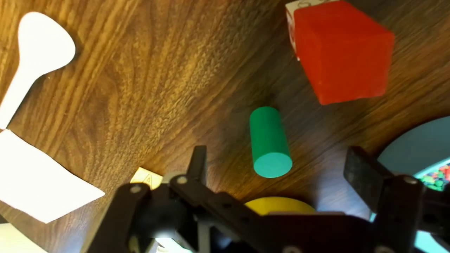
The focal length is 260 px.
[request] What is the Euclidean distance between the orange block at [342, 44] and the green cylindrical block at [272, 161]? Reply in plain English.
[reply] Going straight from the orange block at [342, 44] to the green cylindrical block at [272, 161] covers 100 mm.
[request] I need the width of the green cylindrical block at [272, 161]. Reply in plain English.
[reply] The breadth of the green cylindrical block at [272, 161] is about 28 mm.
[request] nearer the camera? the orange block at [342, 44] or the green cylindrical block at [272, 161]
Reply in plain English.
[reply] Between the green cylindrical block at [272, 161] and the orange block at [342, 44], the nearer to the camera turns out to be the orange block.
